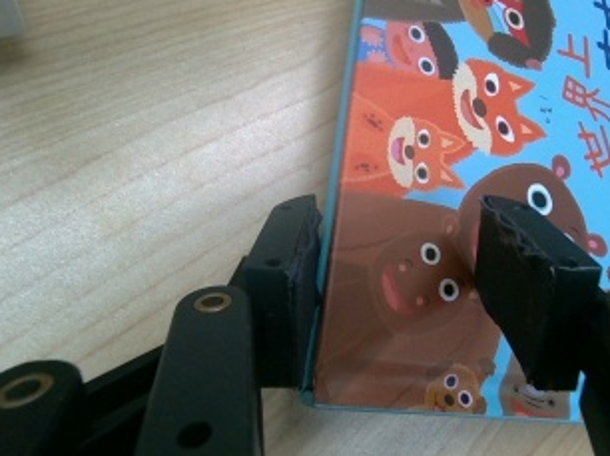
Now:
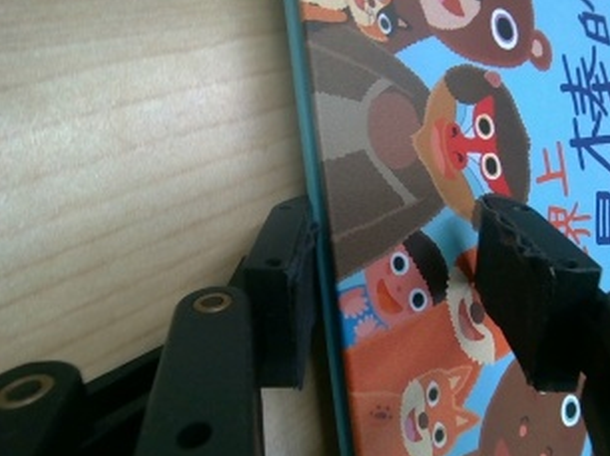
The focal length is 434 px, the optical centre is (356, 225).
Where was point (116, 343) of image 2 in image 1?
hidden
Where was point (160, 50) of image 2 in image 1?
[209, 101]
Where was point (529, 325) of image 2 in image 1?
on the gripper
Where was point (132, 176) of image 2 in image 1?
[205, 209]
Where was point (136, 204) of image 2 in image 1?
[212, 231]
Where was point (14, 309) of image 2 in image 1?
[133, 333]
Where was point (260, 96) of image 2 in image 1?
[297, 122]
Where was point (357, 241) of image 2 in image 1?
moved
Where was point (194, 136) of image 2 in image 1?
[249, 167]
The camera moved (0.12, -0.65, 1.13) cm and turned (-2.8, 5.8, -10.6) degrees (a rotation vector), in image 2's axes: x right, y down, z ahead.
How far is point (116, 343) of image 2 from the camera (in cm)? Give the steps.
Match in image 1: hidden, so can't triangulate
Estimated depth ≈ 8.7 cm
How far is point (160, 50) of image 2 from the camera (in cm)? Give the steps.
Match in image 1: (209, 101)
Lens distortion: small
Corrected for the turn = (209, 101) rotated by (2.8, -5.8, 10.6) degrees = (185, 42)
Disparity in x = 185 − 160 = 25 px
Pixels from centre = 185 − 356 = -171 px
Depth = (focal length × move right − pixels from centre × move ahead) / disparity = (434 × 0.12 − (-171) × 1.13) / 25 = (52.08 − (-193.23)) / 25 = 245.31 / 25 = 9.8 cm
